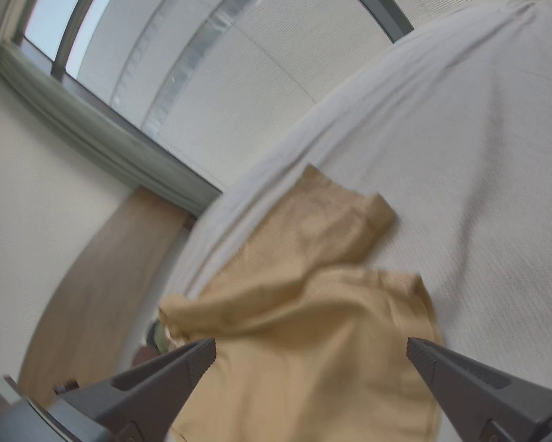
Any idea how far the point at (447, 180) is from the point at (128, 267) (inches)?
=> 49.8 in.
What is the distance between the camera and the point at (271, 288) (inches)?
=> 7.5 in.
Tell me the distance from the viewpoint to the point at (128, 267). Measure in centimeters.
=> 96.3 cm.
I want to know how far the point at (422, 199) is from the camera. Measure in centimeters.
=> 15.1 cm.
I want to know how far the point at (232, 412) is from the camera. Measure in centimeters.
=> 16.4 cm.
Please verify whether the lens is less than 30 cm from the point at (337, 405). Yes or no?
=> Yes.
